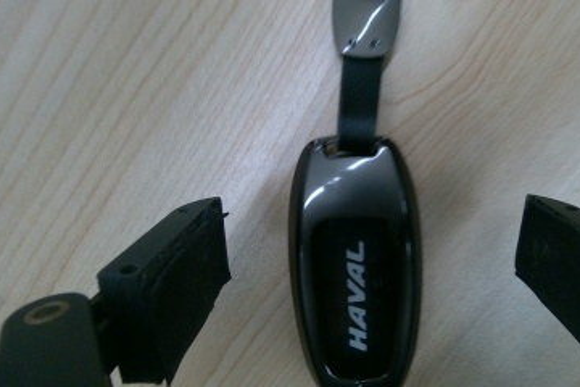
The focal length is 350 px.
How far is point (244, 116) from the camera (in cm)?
11.6
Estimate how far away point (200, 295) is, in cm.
8.0
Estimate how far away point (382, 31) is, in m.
0.105
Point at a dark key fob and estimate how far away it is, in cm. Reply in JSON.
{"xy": [355, 239], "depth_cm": 10.5}
